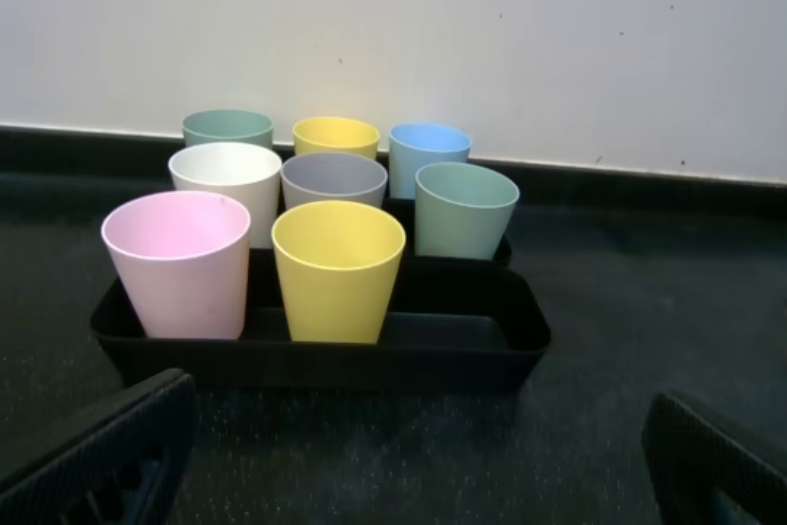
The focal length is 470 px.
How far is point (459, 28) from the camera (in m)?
0.436
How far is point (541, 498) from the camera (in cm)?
24.2
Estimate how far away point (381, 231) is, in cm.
28.6
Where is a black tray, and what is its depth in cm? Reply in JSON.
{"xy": [421, 355], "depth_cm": 27.0}
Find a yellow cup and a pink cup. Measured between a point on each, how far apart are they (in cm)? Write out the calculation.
Yellow cup: at (340, 239), depth ≈ 30.0 cm
Pink cup: at (175, 234), depth ≈ 29.5 cm
Gap across the image ≈ 10.3 cm
Depth gap = 30.0 - 29.5 = 0.5 cm
Straight-line distance = sqrt(gap across the image^2 + depth gap^2) = sqrt(10.3^2 + 0.5^2) = 10.3 cm
